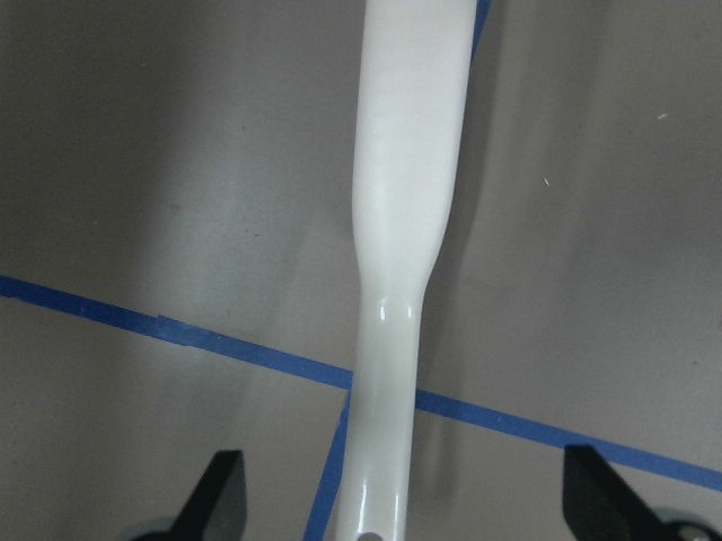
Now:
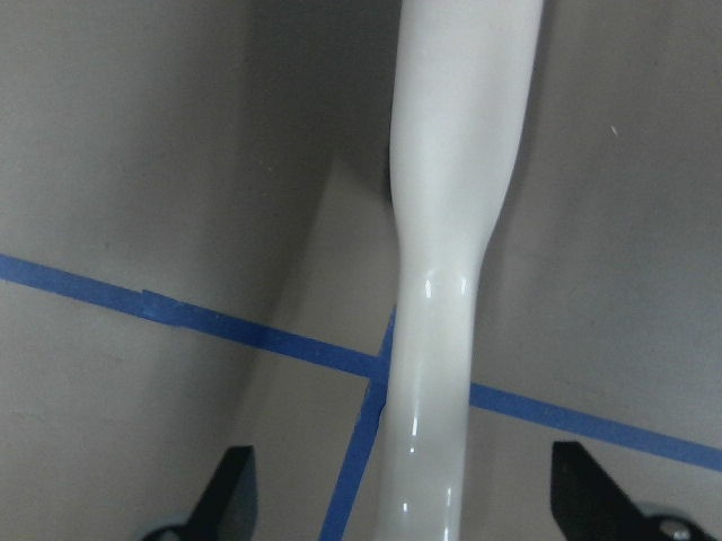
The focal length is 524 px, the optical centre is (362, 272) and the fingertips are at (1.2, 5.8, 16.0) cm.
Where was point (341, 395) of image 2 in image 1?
[323, 404]
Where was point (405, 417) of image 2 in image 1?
[362, 422]
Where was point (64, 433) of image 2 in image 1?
[89, 437]
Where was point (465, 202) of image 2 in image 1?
[408, 246]
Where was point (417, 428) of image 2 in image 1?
[371, 432]
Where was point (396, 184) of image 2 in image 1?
[356, 231]
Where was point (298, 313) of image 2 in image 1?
[286, 335]
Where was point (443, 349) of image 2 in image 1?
[393, 367]
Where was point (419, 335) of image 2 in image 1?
[373, 354]
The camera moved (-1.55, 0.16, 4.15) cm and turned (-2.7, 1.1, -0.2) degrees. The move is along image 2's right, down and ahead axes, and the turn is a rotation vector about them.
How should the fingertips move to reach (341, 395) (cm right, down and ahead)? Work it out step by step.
Same point in image 1: (323, 404)
Lens distortion: small
With the camera's turn undone = (323, 404) rotated by (2.7, -1.1, 0.2) degrees = (313, 378)
Disparity in x = 313 - 341 = -28 px
Pixels from centre = 313 - 362 = -49 px
Depth = (focal length * move right - pixels from centre * move ahead) / disparity = (524 * (-1.55) - (-49) * 4.15) / (-28) = (-812.2 - (-203.35)) / (-28) = -608.85 / (-28) = 21.7 cm
Right of the camera = (x - centre x) * depth / focal length = (341 - 362) * 21.7 / 524 = -0.9 cm
Down from the camera = (y - centre y) * depth / focal length = (395 - 272) * 21.7 / 524 = 5.1 cm
Offset = (right, down, depth) - fingertips = (-0.9, 5.1, 21.7) - (1.2, 5.8, 16.0) = (-2.1, -0.7, 5.7) cm
Between the fingers? no
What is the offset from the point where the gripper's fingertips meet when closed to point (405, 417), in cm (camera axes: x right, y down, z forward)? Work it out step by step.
Same point in image 1: (362, 422)
Lens distortion: small
With the camera's turn undone = (362, 422) rotated by (2.7, -1.1, 0.2) degrees = (352, 396)
Disparity in x = 352 - 405 = -53 px
Pixels from centre = 352 - 362 = -10 px
Depth = (focal length * move right - pixels from centre * move ahead) / disparity = (524 * (-1.55) - (-10) * 4.15) / (-53) = (-812.2 - (-41.5)) / (-53) = -770.7 / (-53) = 14.5 cm
Right of the camera = (x - centre x) * depth / focal length = (405 - 362) * 14.5 / 524 = 1.2 cm
Down from the camera = (y - centre y) * depth / focal length = (417 - 272) * 14.5 / 524 = 4.0 cm
Offset = (right, down, depth) - fingertips = (1.2, 4.0, 14.5) - (1.2, 5.8, 16.0) = (0.0, -1.8, -1.5) cm
Between the fingers? no
